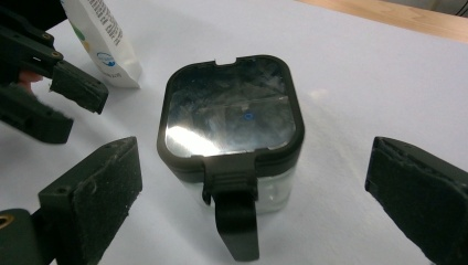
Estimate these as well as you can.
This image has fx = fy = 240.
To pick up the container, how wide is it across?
6.9 cm
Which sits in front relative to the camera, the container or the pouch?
the container
